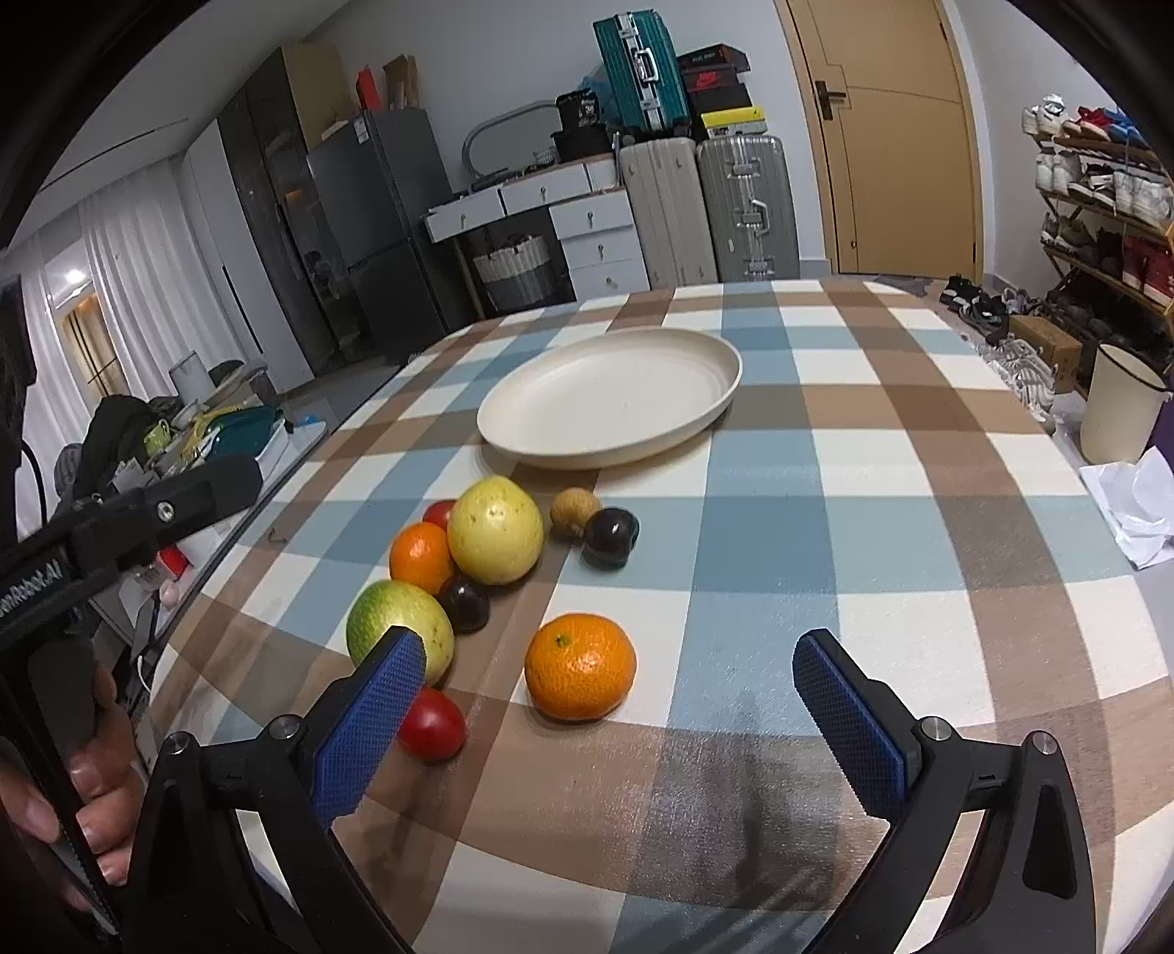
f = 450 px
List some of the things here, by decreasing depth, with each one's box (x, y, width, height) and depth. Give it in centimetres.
- gray refrigerator: [307, 109, 166, 255], 153.0 cm
- silver suitcase: [620, 137, 98, 151], 143.6 cm
- silver suitcase: [698, 135, 101, 148], 133.9 cm
- white oval plate: [477, 327, 265, 143], 34.1 cm
- red cherry tomato: [423, 499, 33, 31], 23.9 cm
- small brown fruit: [550, 488, 52, 51], 22.7 cm
- dark purple fruit: [583, 507, 56, 61], 21.0 cm
- dark purple fruit: [437, 574, 53, 60], 19.9 cm
- yellow round fruit: [448, 476, 96, 109], 19.9 cm
- green round fruit: [346, 580, 109, 105], 16.5 cm
- red cherry tomato: [397, 687, 70, 75], 14.5 cm

